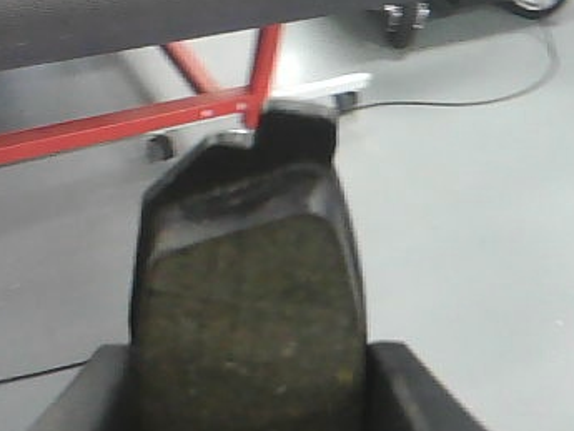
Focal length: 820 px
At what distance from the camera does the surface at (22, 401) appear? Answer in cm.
127.5cm.
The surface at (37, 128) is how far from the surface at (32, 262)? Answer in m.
0.279m.
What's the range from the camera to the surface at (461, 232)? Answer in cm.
169.3cm.
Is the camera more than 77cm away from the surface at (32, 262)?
Yes.
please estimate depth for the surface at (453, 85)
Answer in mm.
2106mm.
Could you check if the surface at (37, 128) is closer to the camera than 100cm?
No.
